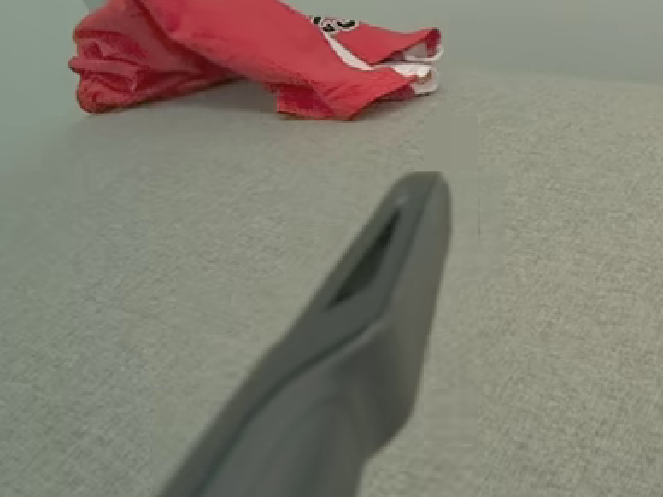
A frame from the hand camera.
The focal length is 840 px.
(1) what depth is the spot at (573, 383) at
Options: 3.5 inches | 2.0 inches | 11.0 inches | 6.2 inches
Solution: 11.0 inches
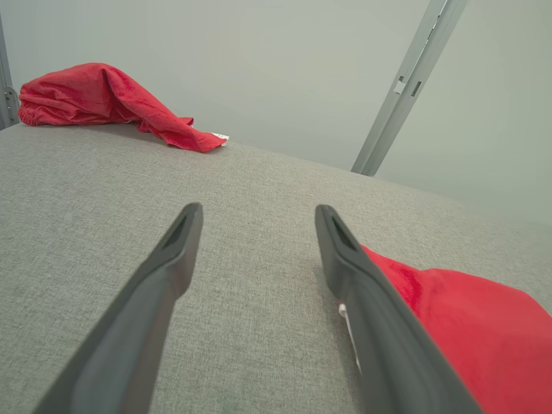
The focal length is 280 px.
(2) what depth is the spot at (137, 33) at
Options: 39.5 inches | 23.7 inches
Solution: 23.7 inches
